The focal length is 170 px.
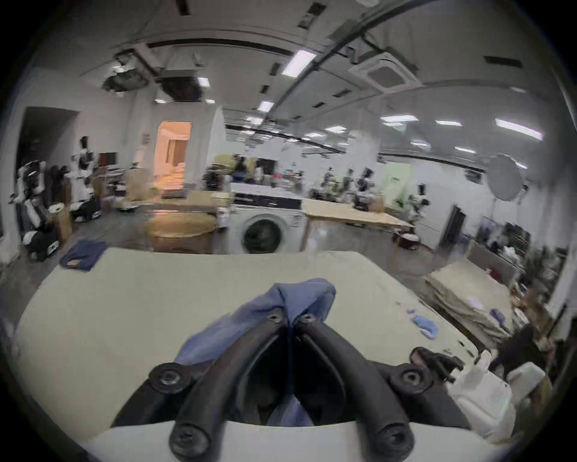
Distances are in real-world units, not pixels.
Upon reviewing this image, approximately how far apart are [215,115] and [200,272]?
19.598 ft

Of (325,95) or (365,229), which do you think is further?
(325,95)

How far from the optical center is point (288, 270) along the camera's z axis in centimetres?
85.6

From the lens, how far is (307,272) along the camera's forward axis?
864 mm

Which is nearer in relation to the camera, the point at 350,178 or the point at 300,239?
the point at 300,239

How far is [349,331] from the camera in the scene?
0.53 metres

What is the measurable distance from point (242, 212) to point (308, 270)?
0.67 meters

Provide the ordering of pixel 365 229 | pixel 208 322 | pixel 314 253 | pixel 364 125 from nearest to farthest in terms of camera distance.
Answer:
pixel 208 322 → pixel 314 253 → pixel 365 229 → pixel 364 125

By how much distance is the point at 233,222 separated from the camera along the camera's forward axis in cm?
125.0

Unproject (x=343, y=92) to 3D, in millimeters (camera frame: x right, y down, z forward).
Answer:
(2371, -6018, 5551)

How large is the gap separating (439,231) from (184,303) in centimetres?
515.2

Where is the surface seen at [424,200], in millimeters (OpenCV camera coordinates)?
(2975, -680, 2943)

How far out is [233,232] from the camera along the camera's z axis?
1.28 metres

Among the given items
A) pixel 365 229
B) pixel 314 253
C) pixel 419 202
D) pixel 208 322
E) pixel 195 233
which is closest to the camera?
pixel 208 322

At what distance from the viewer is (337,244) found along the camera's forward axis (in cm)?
298.2

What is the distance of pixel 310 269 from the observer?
89.4 cm

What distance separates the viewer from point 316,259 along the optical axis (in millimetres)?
1016

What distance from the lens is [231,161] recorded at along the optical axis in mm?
6239

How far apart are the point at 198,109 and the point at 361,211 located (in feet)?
19.18

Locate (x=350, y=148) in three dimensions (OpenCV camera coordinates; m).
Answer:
(2.491, -3.334, 6.075)

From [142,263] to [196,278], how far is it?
31.4 cm

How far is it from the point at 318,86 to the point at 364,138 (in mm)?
3067

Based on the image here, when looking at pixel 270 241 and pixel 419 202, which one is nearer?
pixel 270 241
